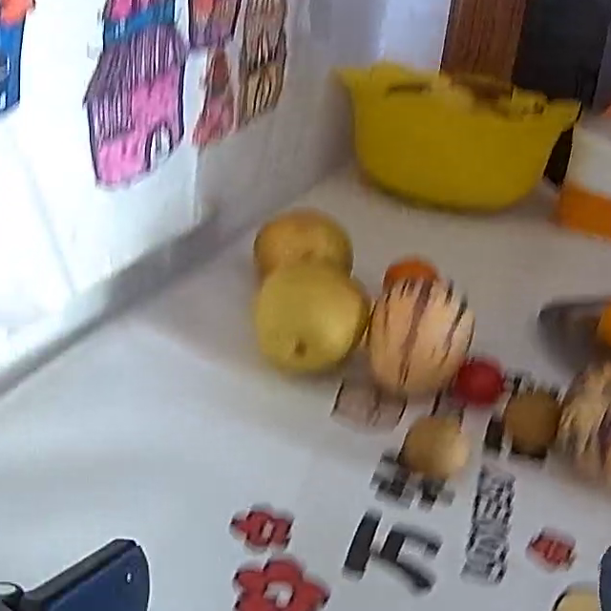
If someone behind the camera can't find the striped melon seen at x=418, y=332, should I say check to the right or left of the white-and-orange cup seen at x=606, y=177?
Left.
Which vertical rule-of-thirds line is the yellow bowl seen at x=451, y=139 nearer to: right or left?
Right.
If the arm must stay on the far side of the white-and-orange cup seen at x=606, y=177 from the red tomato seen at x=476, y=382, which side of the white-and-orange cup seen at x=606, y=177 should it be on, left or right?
Right.
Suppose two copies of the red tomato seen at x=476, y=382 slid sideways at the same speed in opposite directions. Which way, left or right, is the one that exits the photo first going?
Right.
